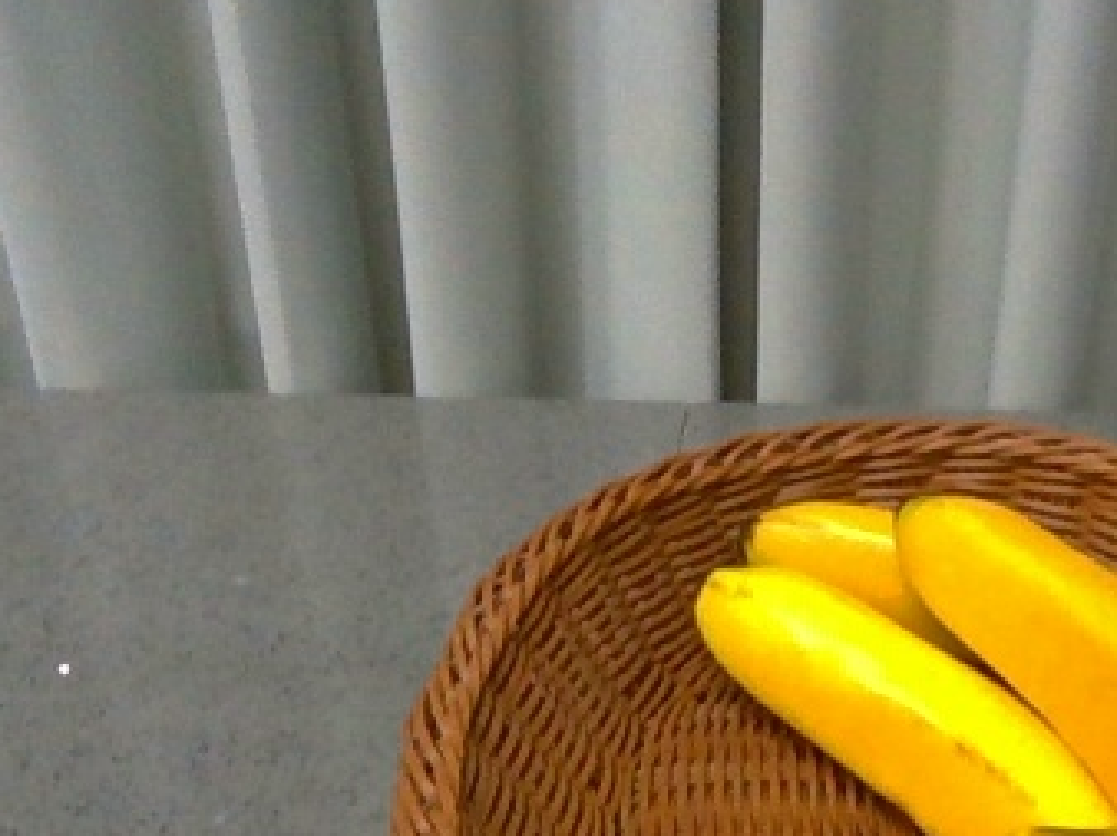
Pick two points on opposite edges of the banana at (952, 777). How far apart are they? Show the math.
Real size ≈ 4.1 cm
Edge pixels: (910, 816), (1028, 710)
Apparent size = √((1028 - 910)² + (816 - 710)²) = 159 px
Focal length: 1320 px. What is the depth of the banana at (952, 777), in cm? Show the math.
Distance = focal length · real size / apparent size = 1320 · 4.1 / 159 = 34.0 cm
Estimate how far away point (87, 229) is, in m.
0.619
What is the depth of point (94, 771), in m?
0.387
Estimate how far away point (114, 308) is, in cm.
64.3
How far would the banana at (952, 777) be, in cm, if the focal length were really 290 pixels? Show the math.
Distance = focal length · real size / apparent size = 290 · 4.1 / 159 = 7.5 cm
